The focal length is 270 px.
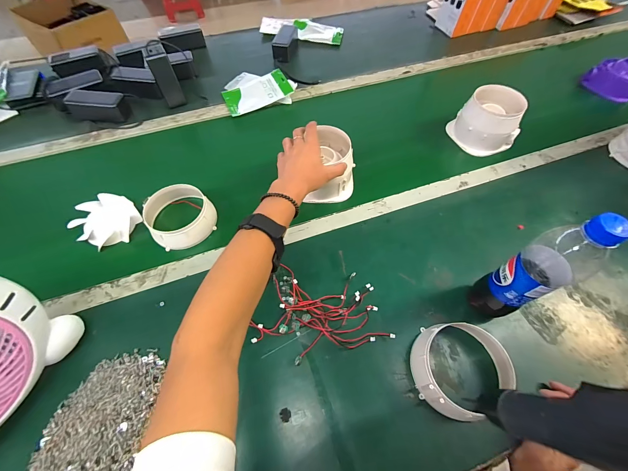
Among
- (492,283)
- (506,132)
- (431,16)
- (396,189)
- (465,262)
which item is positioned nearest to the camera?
(492,283)

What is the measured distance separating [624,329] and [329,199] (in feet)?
1.76

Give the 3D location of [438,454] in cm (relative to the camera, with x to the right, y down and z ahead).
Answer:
(16.0, 28.0, 34.6)

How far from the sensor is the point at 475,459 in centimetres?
32.9

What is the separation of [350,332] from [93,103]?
776 mm

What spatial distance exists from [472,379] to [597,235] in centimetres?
25.6

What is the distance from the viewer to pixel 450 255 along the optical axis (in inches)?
19.68

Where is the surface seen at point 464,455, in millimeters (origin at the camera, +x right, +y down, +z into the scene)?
(187, 273, 335)

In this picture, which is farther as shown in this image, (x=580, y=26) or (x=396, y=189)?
(x=580, y=26)

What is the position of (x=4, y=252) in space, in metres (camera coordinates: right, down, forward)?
(-0.828, 0.045, 0.726)

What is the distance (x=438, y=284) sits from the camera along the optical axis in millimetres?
475

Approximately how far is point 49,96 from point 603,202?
1.33 meters

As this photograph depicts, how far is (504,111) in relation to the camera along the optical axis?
0.64m

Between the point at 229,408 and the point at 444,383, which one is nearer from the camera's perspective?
the point at 229,408

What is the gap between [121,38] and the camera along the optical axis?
159.8 cm

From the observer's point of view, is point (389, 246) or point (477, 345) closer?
point (477, 345)

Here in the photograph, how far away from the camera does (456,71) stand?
83.6 centimetres

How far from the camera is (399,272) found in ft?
1.59

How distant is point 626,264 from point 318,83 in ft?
2.61

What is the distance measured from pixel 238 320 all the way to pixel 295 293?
168 mm

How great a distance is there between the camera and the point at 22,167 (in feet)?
2.13

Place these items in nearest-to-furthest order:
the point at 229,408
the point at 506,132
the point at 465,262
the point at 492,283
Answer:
the point at 229,408, the point at 492,283, the point at 465,262, the point at 506,132

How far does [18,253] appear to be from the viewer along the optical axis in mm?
737
